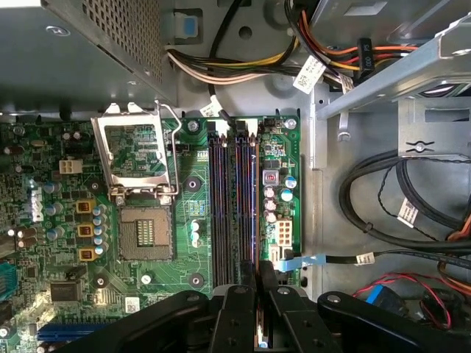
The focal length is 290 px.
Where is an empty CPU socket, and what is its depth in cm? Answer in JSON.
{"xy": [143, 229], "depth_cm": 22.2}
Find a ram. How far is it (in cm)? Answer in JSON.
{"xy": [257, 198], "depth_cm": 20.8}
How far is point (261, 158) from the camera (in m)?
0.21
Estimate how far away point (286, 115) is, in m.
0.23
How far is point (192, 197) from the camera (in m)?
0.22
